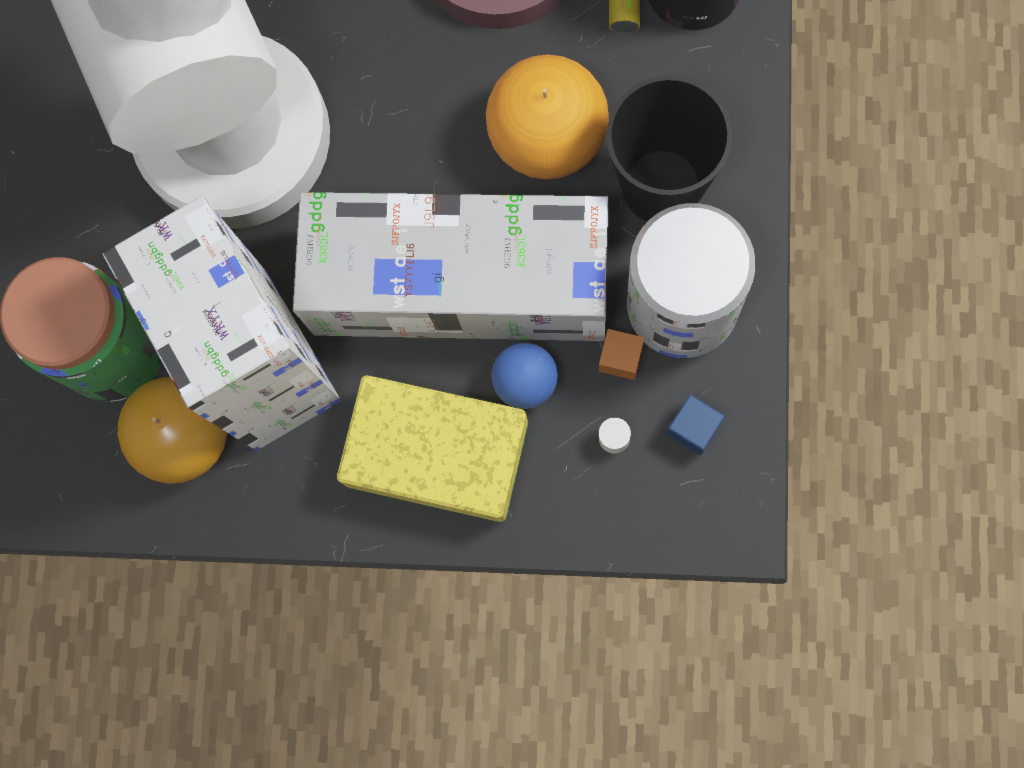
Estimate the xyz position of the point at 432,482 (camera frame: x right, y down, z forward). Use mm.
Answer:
(-50, 62, 942)

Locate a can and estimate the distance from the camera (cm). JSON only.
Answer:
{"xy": [688, 279], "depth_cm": 88.5}

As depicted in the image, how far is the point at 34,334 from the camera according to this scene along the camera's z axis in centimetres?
89.5

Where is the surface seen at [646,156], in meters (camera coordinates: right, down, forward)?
(0.091, -0.154, 1.011)

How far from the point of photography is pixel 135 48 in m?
0.795

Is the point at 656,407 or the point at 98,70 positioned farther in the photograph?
the point at 656,407

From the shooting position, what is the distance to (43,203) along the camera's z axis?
1033 mm

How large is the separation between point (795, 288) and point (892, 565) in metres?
0.354

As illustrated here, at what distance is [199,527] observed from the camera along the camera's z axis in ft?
3.234

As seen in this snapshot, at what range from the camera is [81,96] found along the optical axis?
3.432 feet

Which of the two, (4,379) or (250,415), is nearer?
(250,415)

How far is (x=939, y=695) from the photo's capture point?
1.743 meters

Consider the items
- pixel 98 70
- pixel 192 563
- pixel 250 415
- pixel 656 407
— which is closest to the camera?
pixel 98 70

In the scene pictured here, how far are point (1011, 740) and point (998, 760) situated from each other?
0.091 feet

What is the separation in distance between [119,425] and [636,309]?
33.5 centimetres

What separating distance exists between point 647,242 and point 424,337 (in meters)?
0.184

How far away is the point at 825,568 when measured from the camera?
5.830ft

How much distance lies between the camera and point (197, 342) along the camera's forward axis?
831mm

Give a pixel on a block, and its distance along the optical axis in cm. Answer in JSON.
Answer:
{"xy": [621, 354], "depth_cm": 96.7}
